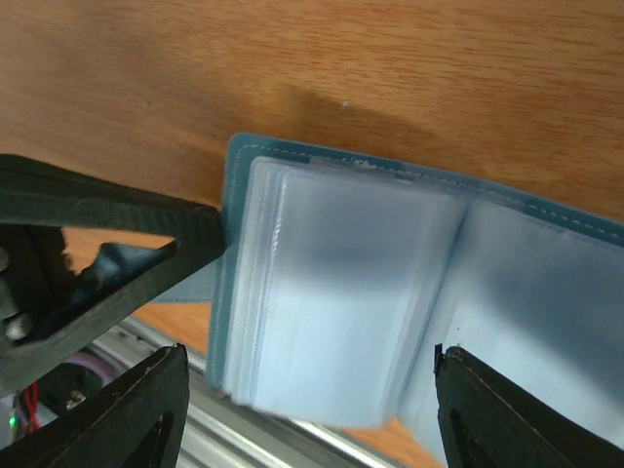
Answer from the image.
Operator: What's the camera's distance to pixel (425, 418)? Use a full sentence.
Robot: Pixel (425, 418) sits 14.3 cm from the camera.
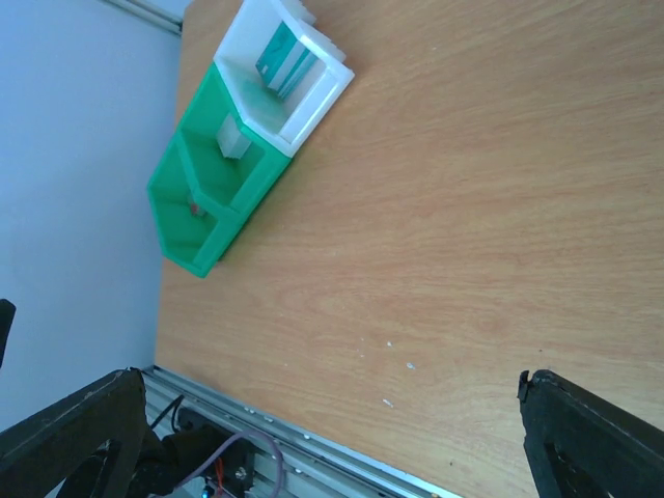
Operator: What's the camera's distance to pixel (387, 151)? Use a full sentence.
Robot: Pixel (387, 151) sits 41.7 cm from the camera.
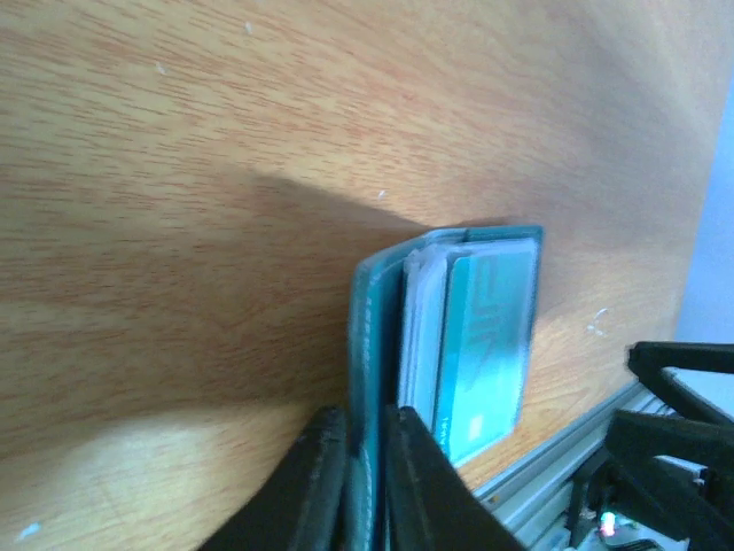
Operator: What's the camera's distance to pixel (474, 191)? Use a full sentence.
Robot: Pixel (474, 191) sits 18.1 cm from the camera.
